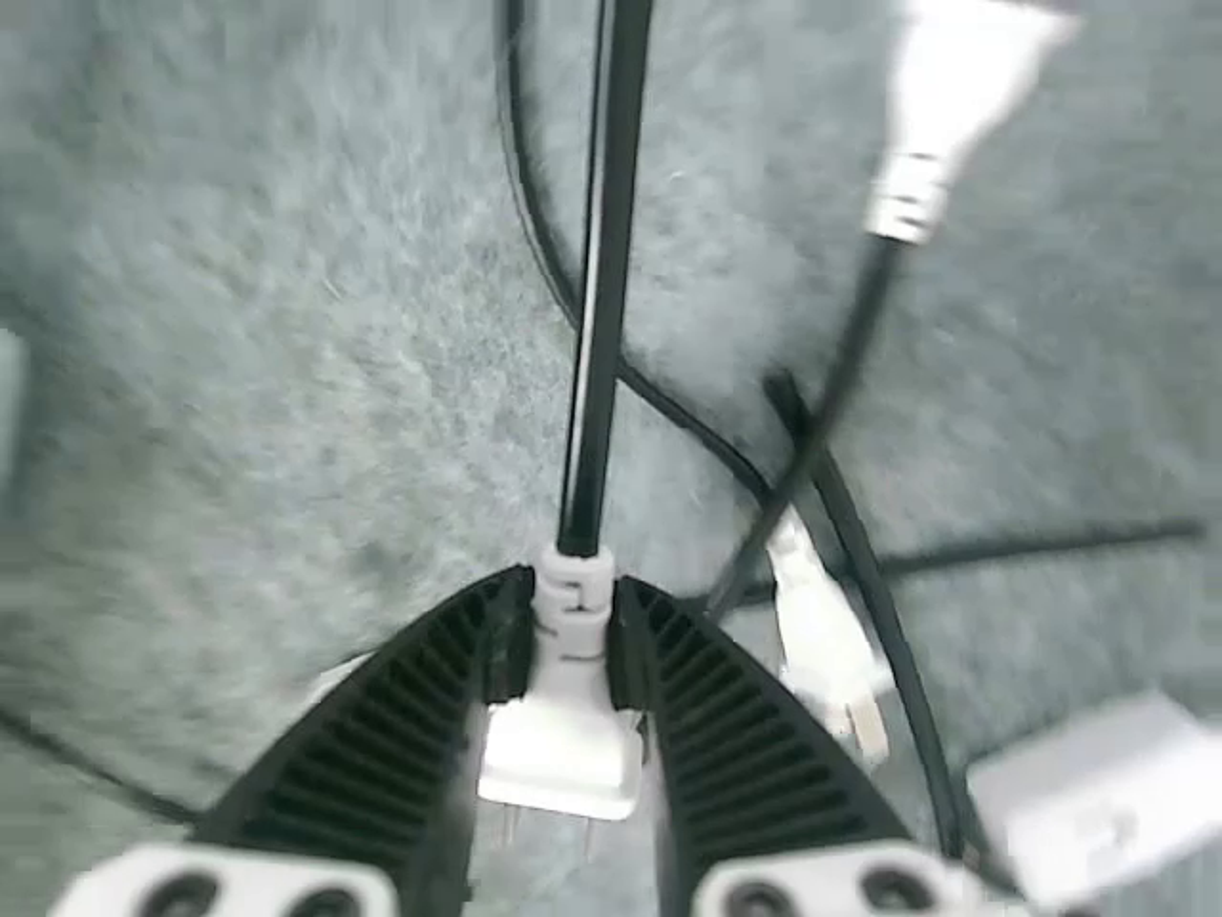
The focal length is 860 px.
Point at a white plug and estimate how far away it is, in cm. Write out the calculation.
Pixel: (833, 669)
Edges: (773, 570), (884, 758)
Apparent span = √((884 − 773)² + (758 − 570)²) = 218 px
Real span ≈ 4.4 cm
Depth = focal length × real span / apparent span = 860 × 4.4 / 218 = 17.4 cm
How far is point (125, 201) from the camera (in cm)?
15.5
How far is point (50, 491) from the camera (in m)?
0.177
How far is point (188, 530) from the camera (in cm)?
18.1
